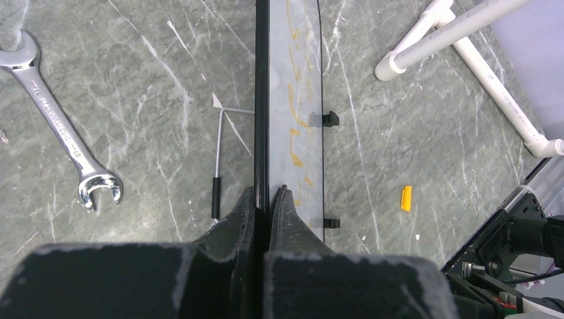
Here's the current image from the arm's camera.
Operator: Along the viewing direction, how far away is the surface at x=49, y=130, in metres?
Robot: roughly 0.320 m
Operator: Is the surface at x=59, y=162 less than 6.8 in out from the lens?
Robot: no
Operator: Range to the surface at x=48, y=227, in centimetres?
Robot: roughly 31.0 cm
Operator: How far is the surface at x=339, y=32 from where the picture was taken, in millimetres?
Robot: roughly 470 mm
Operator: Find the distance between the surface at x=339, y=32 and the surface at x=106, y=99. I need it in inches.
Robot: roughly 14.1 in
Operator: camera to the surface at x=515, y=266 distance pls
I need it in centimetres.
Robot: roughly 54.5 cm
